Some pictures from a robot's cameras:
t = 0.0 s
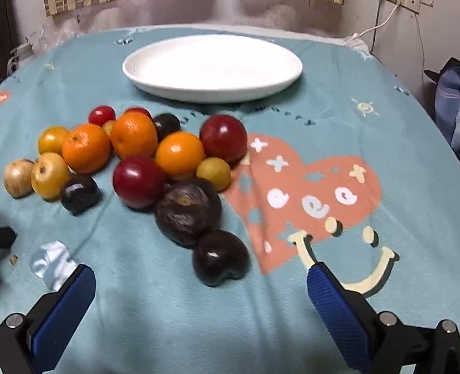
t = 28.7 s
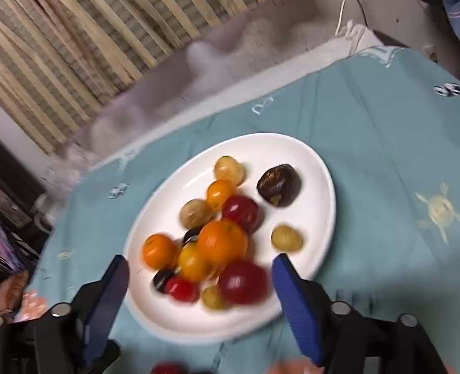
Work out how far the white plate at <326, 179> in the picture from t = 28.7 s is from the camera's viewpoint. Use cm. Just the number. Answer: 21.8
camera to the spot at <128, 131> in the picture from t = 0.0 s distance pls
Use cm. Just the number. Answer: 19.8
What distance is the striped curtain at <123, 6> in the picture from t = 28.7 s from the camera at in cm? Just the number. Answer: 65.0
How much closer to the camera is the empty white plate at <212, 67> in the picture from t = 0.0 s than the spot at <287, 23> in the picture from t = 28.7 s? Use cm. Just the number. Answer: 43.8
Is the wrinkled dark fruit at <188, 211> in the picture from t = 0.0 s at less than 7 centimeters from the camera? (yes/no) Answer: No.
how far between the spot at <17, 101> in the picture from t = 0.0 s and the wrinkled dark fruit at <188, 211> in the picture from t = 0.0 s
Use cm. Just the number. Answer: 42.3
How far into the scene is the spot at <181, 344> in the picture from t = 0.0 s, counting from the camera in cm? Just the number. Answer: 11.6
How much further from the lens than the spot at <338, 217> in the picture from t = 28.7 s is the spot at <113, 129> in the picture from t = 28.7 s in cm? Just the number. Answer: 92.9
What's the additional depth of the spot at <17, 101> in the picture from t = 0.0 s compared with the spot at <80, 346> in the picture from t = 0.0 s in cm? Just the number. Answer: 21.3
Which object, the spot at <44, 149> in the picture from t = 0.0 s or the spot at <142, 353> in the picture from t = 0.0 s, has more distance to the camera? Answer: spot at <44, 149> in the picture from t = 0.0 s
